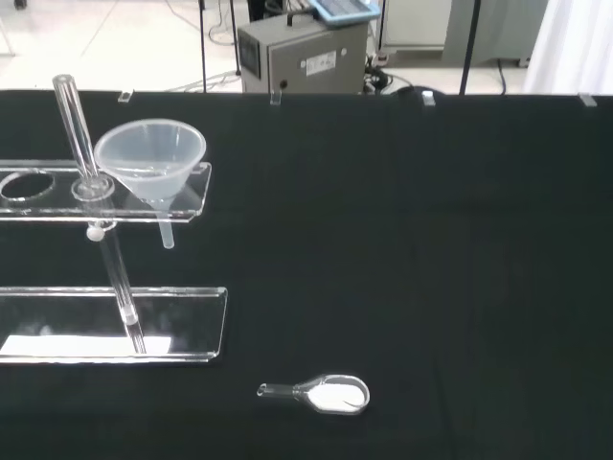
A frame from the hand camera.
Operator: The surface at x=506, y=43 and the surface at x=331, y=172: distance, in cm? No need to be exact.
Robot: About 165 cm.
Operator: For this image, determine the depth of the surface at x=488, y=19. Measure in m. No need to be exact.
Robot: About 2.15 m.
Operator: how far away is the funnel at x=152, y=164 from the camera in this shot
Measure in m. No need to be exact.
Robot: About 0.51 m.
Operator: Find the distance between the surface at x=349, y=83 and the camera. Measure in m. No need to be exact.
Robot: About 2.05 m.
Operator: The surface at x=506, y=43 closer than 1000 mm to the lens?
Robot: No.
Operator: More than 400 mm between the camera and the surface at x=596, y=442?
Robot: Yes.
